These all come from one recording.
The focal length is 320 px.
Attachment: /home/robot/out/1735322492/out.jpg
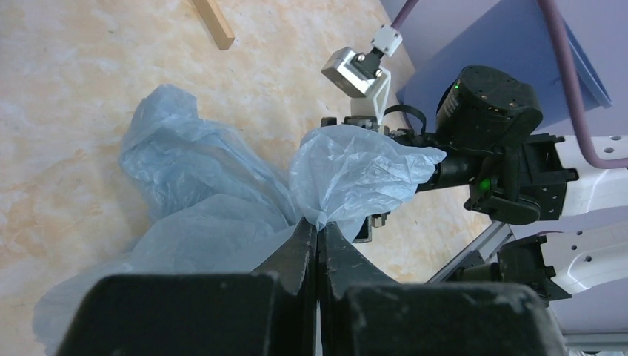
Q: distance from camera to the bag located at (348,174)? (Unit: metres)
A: Approx. 0.132 m
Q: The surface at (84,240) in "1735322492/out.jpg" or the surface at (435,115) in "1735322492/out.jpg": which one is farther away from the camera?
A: The surface at (435,115) in "1735322492/out.jpg"
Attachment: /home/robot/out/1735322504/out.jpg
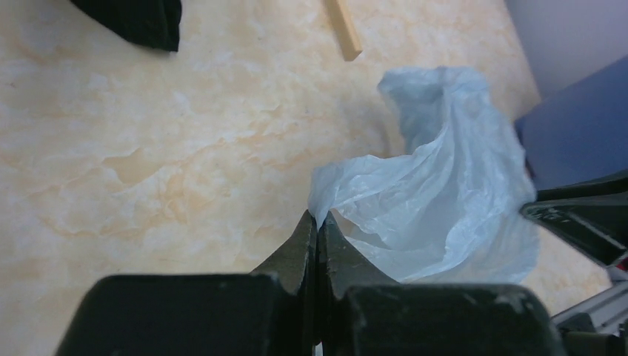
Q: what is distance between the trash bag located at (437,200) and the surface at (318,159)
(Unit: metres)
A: Approx. 0.140 m
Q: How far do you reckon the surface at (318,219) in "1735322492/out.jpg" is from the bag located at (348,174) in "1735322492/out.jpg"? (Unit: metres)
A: Approx. 0.022 m
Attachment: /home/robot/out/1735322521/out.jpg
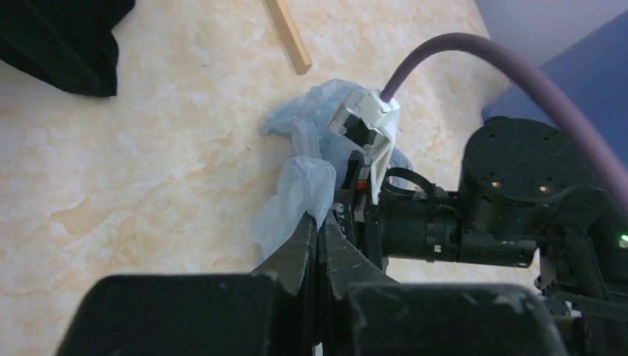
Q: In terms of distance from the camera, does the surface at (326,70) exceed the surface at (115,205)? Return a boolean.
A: True
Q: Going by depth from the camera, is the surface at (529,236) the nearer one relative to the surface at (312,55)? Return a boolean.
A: True
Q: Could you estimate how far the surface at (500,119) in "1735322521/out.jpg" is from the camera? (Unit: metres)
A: Approx. 0.190 m
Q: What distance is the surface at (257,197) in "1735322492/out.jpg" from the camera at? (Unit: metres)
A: Approx. 0.291 m
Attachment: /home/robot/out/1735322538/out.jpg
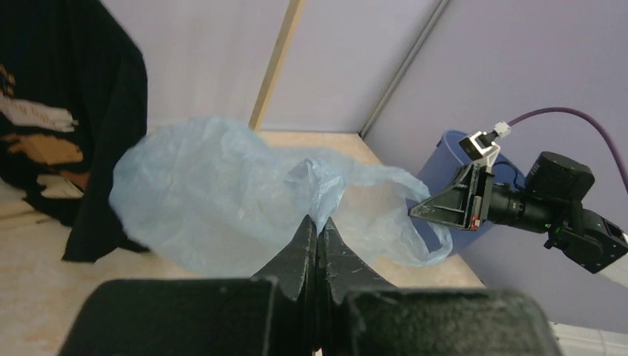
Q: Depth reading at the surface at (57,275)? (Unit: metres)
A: Approx. 0.461 m
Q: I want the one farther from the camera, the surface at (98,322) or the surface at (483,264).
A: The surface at (483,264)
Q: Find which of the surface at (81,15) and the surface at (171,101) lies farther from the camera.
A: The surface at (171,101)
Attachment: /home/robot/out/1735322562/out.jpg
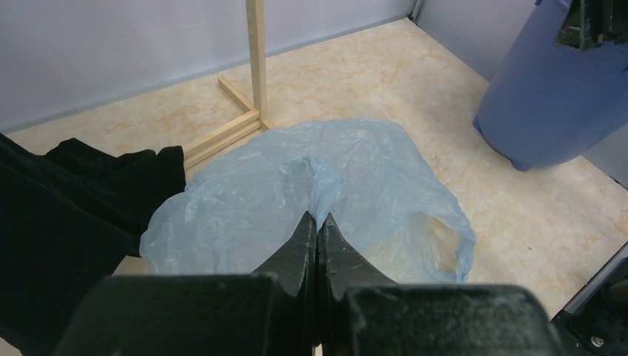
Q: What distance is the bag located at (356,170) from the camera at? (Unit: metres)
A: Approx. 0.385 m
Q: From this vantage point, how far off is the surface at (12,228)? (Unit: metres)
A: Approx. 0.161 m
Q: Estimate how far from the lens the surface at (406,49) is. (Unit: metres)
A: Approx. 0.803 m
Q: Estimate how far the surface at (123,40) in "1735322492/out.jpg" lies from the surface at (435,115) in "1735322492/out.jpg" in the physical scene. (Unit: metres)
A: Approx. 0.487 m
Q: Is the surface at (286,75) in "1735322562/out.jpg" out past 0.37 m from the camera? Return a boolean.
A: True
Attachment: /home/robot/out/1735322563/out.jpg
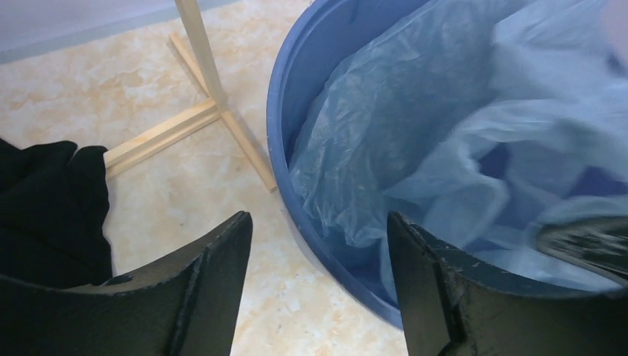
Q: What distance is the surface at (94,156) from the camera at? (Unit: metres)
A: Approx. 0.372 m
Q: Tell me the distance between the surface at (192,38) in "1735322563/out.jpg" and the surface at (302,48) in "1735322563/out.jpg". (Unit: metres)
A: Approx. 0.169 m
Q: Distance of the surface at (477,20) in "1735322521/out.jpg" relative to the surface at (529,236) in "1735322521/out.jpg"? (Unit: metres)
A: Approx. 0.694 m
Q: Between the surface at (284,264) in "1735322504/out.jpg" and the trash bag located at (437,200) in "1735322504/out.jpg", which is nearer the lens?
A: The surface at (284,264) in "1735322504/out.jpg"
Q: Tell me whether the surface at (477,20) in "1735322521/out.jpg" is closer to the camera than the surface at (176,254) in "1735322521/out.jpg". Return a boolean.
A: False
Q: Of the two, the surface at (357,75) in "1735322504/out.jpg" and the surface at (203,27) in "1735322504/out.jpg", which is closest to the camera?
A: The surface at (203,27) in "1735322504/out.jpg"
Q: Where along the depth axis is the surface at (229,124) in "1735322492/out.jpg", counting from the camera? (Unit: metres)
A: Approx. 0.364 m
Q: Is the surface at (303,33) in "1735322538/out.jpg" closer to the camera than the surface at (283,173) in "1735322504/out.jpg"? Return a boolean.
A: False
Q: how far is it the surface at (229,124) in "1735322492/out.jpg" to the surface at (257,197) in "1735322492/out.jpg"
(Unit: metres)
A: Approx. 0.116 m
